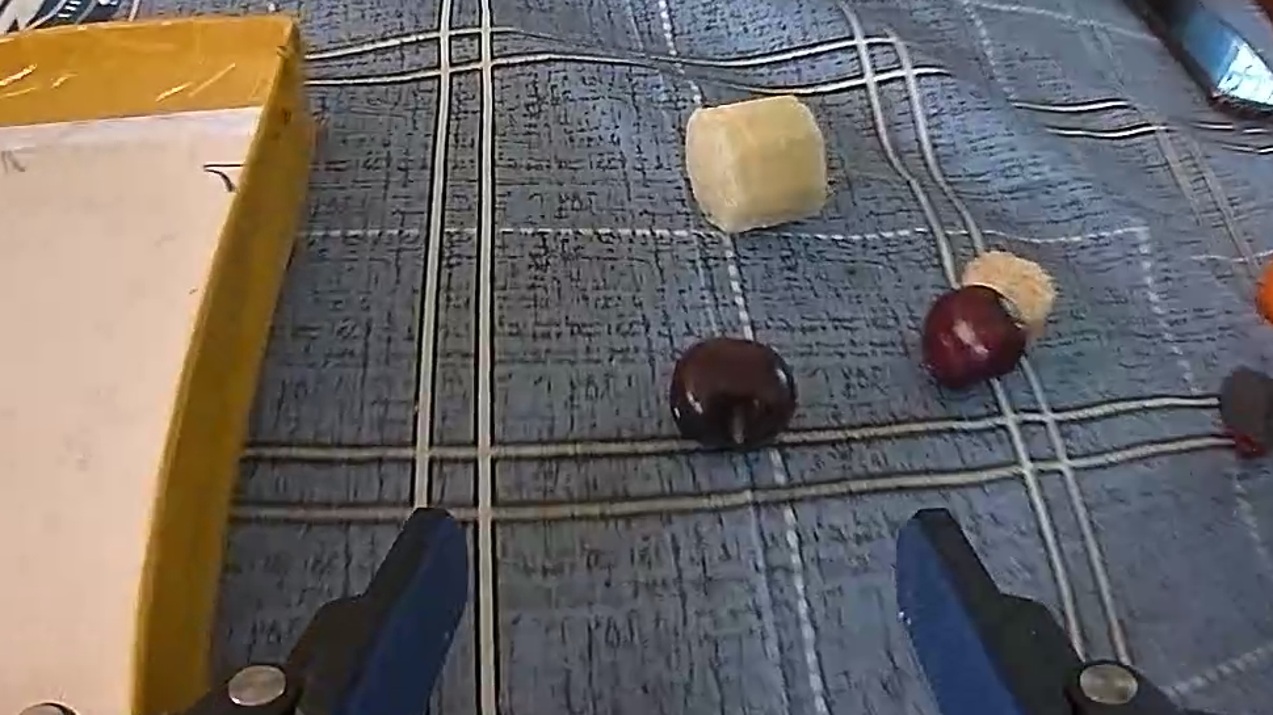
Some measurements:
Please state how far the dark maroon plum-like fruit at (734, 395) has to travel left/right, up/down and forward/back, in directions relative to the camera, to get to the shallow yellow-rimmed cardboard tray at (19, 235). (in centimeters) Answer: 21.7 cm left, 4.2 cm up, 0.5 cm forward.
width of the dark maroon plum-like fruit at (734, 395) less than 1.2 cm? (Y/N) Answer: N.
